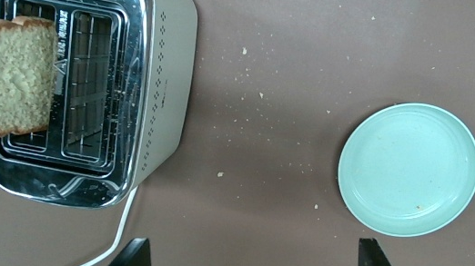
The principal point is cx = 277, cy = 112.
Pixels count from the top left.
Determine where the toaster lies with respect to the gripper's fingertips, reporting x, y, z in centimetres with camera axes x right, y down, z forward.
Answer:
[-10.8, -10.3, 19.5]
